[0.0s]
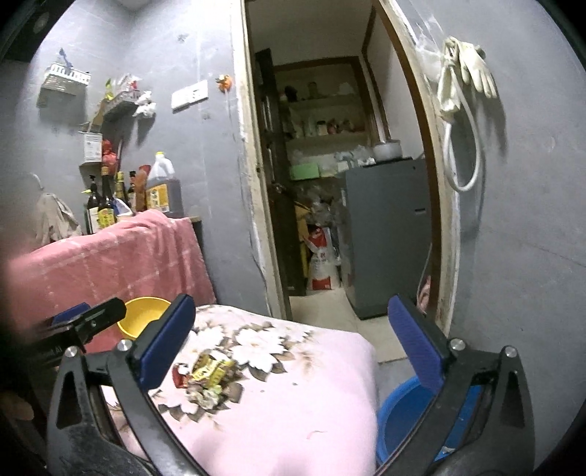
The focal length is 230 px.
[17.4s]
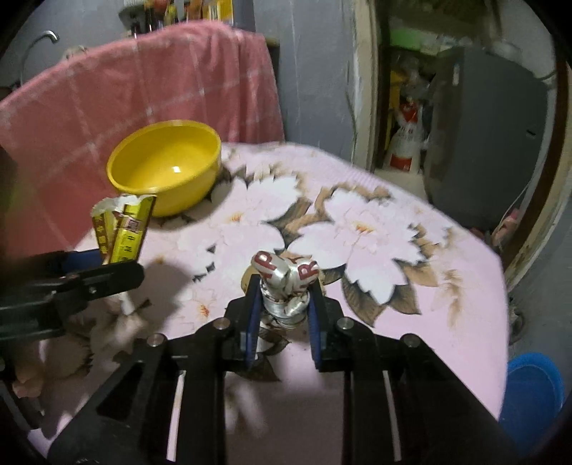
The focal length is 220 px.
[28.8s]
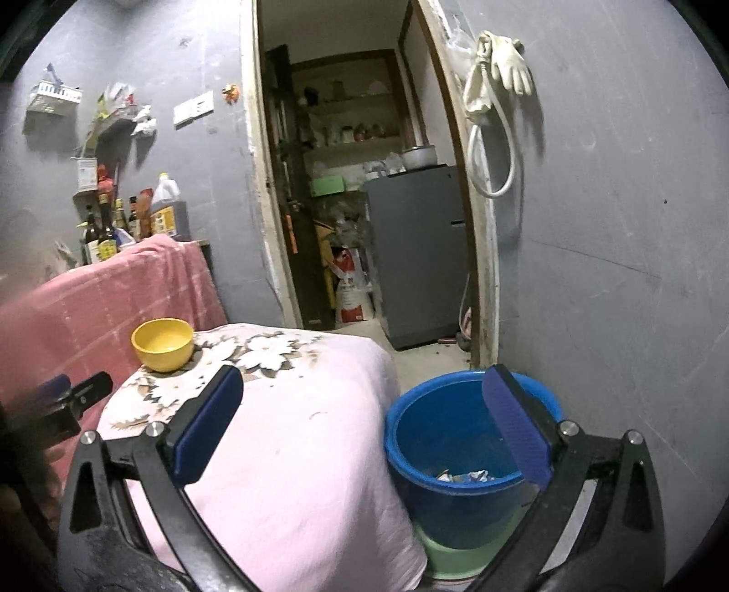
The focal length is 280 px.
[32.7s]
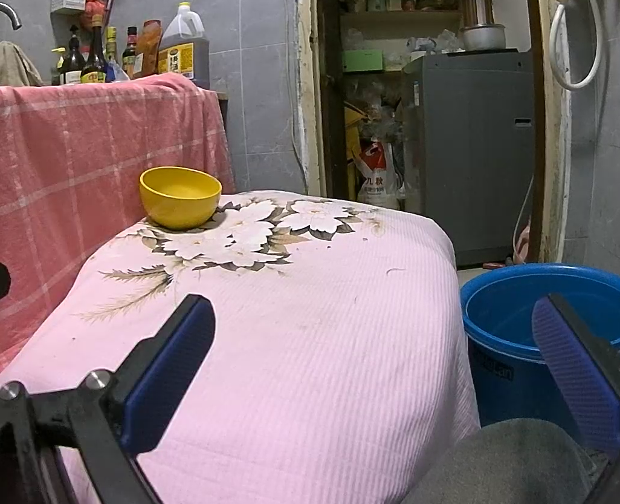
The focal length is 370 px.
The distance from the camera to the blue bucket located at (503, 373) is 0.358 metres.
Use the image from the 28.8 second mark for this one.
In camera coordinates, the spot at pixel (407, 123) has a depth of 1.825 metres.
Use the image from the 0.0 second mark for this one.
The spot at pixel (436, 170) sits 0.704 metres from the camera.
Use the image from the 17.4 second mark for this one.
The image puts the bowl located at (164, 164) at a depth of 0.268 metres.
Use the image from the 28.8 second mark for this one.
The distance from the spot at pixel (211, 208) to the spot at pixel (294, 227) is 0.842 metres.
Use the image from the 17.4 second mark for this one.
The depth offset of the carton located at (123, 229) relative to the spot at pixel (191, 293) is -0.052 metres.
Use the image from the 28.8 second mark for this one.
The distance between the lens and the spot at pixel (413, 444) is 0.442 metres.
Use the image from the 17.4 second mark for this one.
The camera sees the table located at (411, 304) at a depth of 0.133 metres.
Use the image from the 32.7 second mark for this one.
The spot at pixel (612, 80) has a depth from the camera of 0.649 metres.
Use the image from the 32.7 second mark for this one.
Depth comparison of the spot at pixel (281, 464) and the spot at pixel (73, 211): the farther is the spot at pixel (73, 211).
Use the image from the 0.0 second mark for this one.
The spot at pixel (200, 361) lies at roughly 0.296 metres from the camera.
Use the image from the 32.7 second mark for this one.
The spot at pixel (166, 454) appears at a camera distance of 0.196 metres.
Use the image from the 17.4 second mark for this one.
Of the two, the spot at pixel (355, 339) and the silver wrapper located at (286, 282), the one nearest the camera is the spot at pixel (355, 339).
